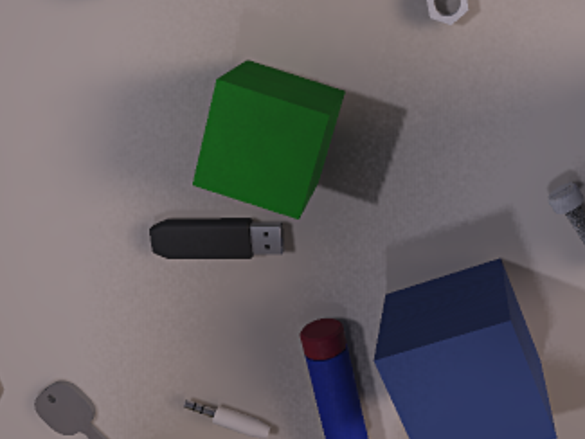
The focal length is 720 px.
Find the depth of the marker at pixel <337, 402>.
~0.285 m.
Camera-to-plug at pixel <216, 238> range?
~0.279 m.
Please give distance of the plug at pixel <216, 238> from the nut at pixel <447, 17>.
~0.118 m.
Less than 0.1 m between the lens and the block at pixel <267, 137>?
No.
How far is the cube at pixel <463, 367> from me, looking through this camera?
~0.234 m.
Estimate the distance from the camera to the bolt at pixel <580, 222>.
~0.248 m.
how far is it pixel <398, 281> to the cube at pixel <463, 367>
~0.053 m.
